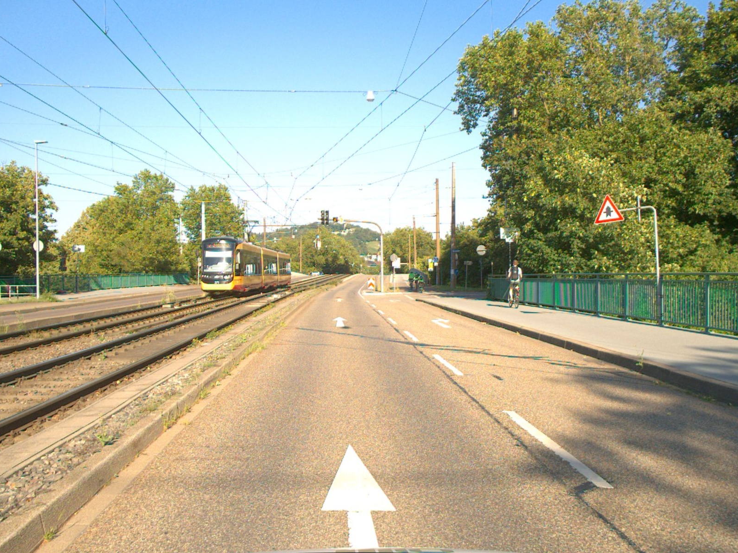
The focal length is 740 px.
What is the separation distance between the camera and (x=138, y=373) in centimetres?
1132

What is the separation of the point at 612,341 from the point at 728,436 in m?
8.21

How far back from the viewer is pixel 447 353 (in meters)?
14.6

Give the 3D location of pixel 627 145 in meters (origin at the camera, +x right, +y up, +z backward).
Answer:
(13.24, 6.38, -38.36)

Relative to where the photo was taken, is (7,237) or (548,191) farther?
(7,237)

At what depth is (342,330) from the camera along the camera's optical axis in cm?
2011

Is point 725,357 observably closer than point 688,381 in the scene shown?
No

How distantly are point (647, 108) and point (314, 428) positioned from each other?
3895cm

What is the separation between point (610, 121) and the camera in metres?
42.4

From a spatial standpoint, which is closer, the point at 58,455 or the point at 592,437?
the point at 58,455

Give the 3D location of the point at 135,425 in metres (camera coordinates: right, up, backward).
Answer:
(-2.14, -1.30, -6.80)

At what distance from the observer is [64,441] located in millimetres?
6075

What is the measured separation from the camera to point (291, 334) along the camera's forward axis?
747 inches

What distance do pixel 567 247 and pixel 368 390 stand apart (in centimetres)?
2805

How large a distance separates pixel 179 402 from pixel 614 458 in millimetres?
4460

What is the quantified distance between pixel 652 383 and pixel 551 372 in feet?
5.08

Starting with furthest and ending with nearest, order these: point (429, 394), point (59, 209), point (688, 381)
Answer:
1. point (59, 209)
2. point (688, 381)
3. point (429, 394)

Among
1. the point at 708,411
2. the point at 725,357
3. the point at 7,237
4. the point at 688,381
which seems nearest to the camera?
the point at 708,411

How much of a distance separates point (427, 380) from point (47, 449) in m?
6.11

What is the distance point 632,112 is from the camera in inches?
1580

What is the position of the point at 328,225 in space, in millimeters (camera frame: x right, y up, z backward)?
(-3159, 3822, -58001)

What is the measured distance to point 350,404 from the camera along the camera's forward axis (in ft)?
28.6

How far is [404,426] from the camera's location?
7.55 m
